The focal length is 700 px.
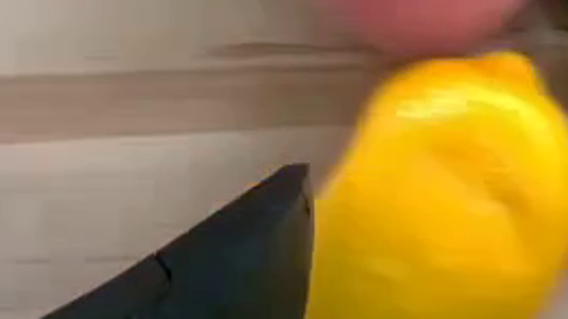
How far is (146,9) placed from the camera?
190 millimetres

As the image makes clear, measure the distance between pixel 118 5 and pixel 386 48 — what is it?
0.250ft

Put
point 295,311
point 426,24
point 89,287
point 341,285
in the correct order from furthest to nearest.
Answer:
point 89,287 > point 426,24 > point 341,285 > point 295,311

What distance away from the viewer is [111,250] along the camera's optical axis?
17.4 cm

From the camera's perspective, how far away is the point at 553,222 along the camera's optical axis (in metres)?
0.119

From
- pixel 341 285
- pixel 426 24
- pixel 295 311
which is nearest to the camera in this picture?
pixel 295 311

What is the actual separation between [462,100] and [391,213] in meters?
0.024

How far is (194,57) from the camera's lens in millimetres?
185

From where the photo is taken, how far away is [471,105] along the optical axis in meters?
0.121

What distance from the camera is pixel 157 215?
175 millimetres

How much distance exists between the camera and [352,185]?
124 millimetres

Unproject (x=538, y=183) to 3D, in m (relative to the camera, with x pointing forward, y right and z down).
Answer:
(0.118, 0.044, 0.004)

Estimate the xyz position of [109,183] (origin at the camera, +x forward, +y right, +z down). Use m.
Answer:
(0.179, -0.040, 0.005)

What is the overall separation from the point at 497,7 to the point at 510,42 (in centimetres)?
3.6

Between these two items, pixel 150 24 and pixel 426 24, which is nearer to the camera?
pixel 426 24

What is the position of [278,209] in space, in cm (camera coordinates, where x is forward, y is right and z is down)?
(9.0, 0.0, 0.6)

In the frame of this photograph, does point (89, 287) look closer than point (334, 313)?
No

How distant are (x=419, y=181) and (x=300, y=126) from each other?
0.062 m

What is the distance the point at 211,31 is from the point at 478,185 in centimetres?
9.4

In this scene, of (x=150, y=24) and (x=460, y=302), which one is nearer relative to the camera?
(x=460, y=302)

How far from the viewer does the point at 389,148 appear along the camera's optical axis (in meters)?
0.123

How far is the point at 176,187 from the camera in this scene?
0.177 m

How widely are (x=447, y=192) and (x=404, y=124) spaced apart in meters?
0.014
